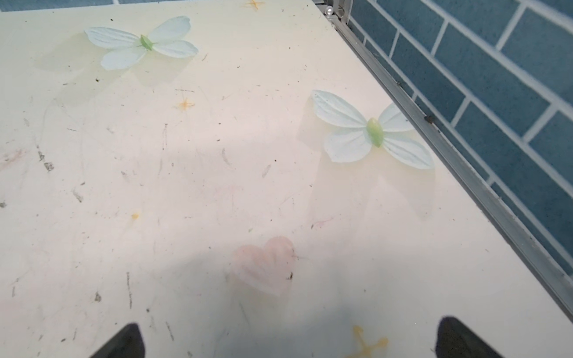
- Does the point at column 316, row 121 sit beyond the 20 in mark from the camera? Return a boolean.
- False
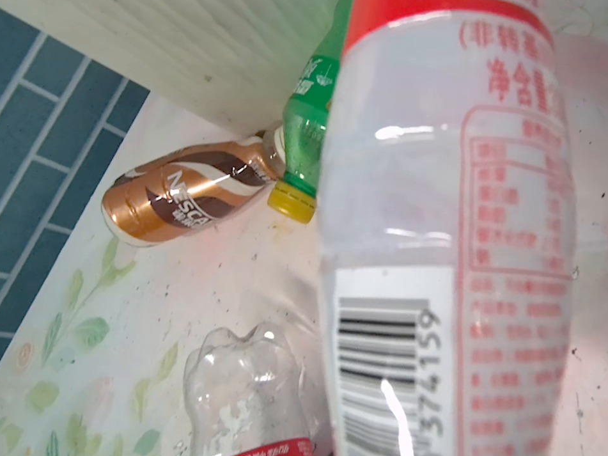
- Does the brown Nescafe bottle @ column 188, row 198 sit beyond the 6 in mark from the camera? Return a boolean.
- True
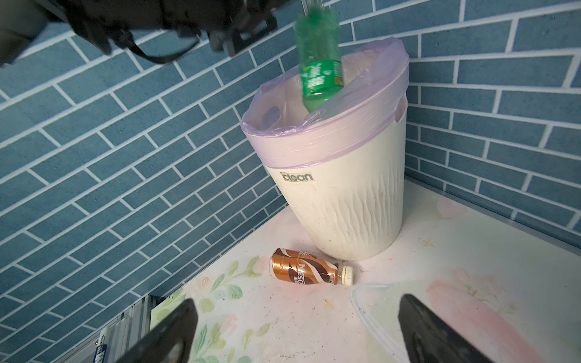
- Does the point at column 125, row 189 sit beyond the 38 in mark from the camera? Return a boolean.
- False
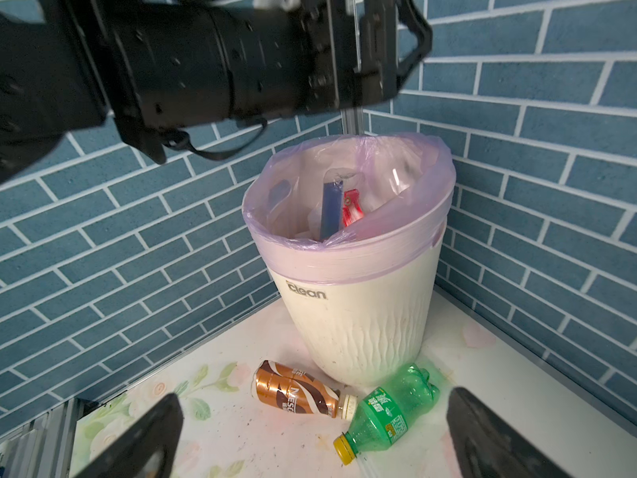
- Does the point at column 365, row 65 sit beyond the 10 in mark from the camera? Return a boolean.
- False
